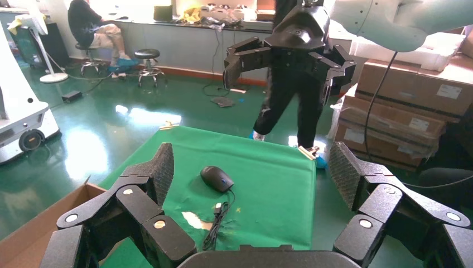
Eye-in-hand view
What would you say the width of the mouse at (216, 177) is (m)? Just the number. 0.060
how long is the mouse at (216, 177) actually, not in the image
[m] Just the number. 0.101
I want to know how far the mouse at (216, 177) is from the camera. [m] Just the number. 0.708
